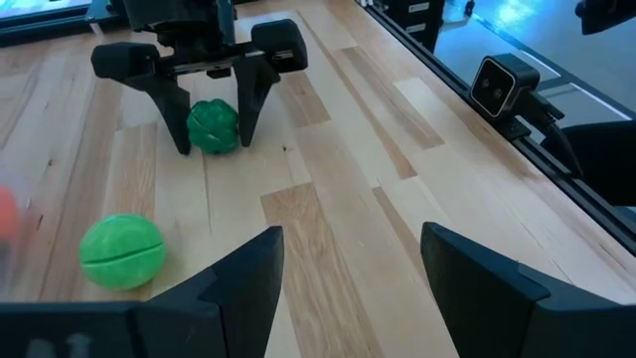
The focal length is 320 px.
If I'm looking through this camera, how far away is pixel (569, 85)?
183.4 centimetres.

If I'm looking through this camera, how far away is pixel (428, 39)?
73.6 centimetres.

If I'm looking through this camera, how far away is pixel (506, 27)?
235.3 centimetres.

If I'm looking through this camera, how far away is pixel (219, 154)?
31.4 centimetres.

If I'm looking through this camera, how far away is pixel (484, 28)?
239.6 centimetres.

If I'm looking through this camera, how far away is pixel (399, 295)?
21.3 centimetres.

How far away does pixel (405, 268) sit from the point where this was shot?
22.6 centimetres.

